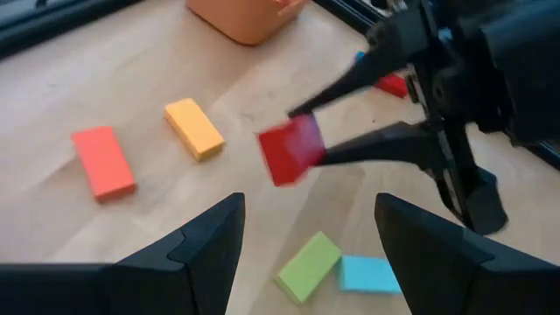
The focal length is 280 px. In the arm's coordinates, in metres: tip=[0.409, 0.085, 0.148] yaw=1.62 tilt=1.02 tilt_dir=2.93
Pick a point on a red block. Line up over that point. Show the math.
Red block: pixel (292, 145)
Where the gripper would land: (222, 287)
Gap right in the picture ≈ 0.004 m
Gap up in the picture ≈ 0.048 m
Picture right, in the arm's axes = (cos(yaw), sin(yaw)) = (cos(1.62), sin(1.62)) = (-0.049, 0.999)
Picture up, in the arm's axes = (-sin(yaw), cos(yaw)) = (-0.999, -0.049)
Move = gap right * picture right + gap up * picture up = 0.004 * (-0.049, 0.999) + 0.048 * (-0.999, -0.049) = (-0.048, 0.002) m
Target = tip + move = (0.409, 0.085) + (-0.048, 0.002) = (0.361, 0.087) m
Distance to move = sqrt((-0.048)^2 + 0.002^2) = 0.048 m
Lined up before moving (within 0.02 m)? 0.048 >= 0.02, so no
